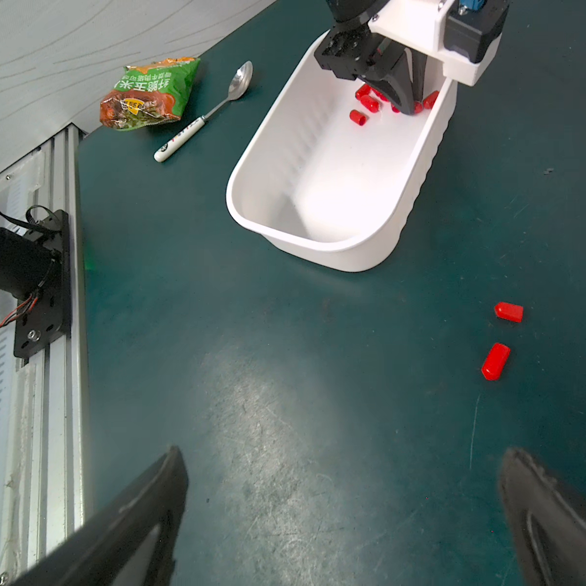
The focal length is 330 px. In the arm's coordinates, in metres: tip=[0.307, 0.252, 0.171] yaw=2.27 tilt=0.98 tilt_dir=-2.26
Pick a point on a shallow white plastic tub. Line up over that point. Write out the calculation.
Shallow white plastic tub: at (327, 177)
Where the gripper would land: (396, 475)
Error right in the image ≈ -0.055 m
Error up in the image ≈ 0.272 m
Image right, in the arm's axes = (cos(yaw), sin(yaw)) = (cos(2.27), sin(2.27)) = (-0.644, 0.765)
Image up, in the arm's axes = (-sin(yaw), cos(yaw)) = (-0.765, -0.644)
Move = error right × image right + error up × image up = -0.055 × (-0.644, 0.765) + 0.272 × (-0.765, -0.644) = (-0.173, -0.217) m
New position = tip + move = (0.307, 0.252) + (-0.173, -0.217) = (0.134, 0.035) m
Length of the move = √((-0.173)² + (-0.217)²) = 0.278 m
Lined up before moving (within 0.02 m)? 0.278 ≥ 0.02, so no
